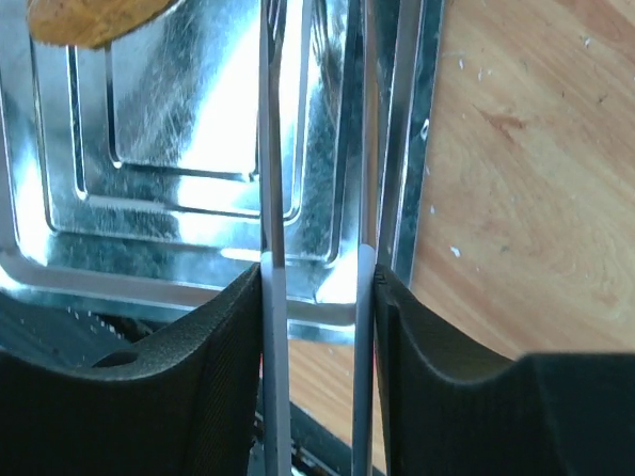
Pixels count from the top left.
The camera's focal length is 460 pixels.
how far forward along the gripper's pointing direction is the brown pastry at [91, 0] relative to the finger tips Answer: Roughly 137 mm ahead of the tips.
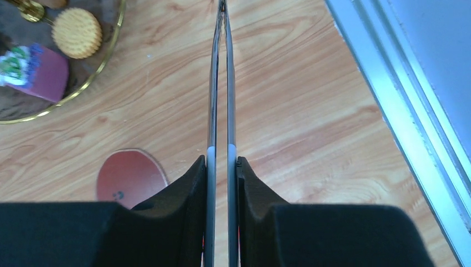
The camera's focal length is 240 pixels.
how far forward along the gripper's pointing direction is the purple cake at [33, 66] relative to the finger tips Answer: Roughly 100 mm ahead of the tips.
